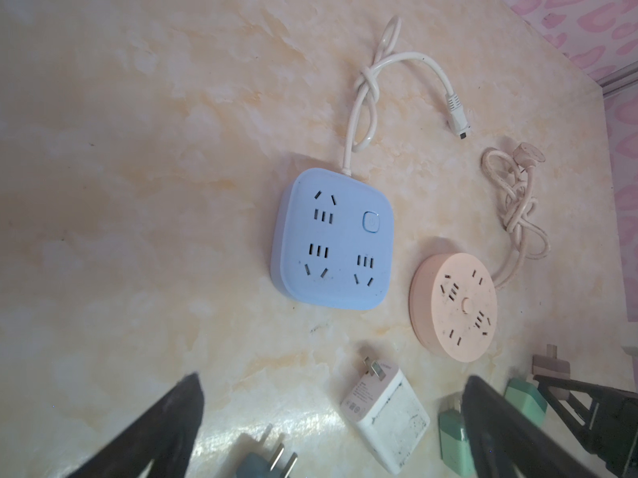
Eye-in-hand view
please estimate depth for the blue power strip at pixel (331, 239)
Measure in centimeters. approx. 20.3 centimeters
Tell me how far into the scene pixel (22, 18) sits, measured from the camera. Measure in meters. approx. 0.167 meters
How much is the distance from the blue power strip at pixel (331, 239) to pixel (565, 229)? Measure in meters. approx. 0.449 meters
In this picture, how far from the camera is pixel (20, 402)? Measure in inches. approx. 5.9 inches
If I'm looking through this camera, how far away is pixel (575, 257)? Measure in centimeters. approx. 42.2 centimeters
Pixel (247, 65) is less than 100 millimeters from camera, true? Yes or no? no
